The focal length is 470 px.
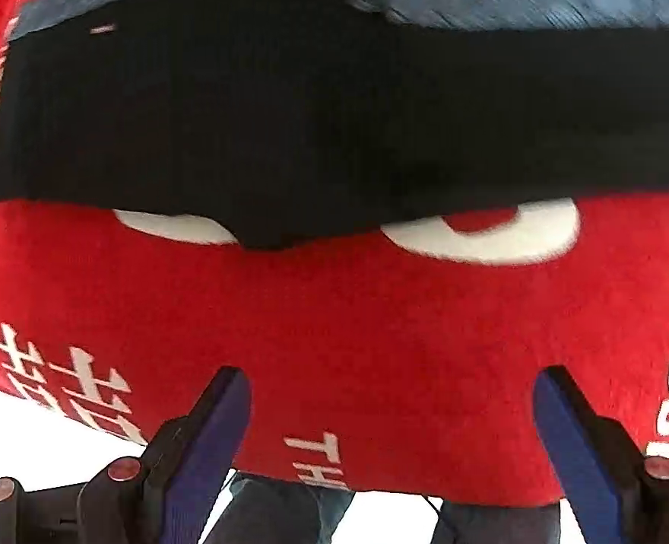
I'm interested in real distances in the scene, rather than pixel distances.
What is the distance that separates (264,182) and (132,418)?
23.9cm

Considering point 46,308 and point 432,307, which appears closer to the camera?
point 432,307

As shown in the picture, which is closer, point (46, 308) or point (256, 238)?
point (256, 238)

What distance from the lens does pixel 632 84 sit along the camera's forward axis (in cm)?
21.7

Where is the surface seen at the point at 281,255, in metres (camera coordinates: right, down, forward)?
(-0.033, -0.010, 0.294)

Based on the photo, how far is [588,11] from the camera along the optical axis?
21.5 cm

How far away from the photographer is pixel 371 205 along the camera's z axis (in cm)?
26.2

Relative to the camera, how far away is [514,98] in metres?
0.232

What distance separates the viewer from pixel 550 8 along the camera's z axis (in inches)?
8.63

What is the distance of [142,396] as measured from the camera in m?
0.347

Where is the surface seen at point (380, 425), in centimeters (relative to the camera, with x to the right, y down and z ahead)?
(2.9, 10.4, 30.6)

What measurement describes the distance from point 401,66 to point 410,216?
0.086m

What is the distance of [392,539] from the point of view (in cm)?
81.8

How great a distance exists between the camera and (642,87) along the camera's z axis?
21.6cm

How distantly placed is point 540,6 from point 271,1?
166 millimetres

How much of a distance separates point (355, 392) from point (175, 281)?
0.144 meters
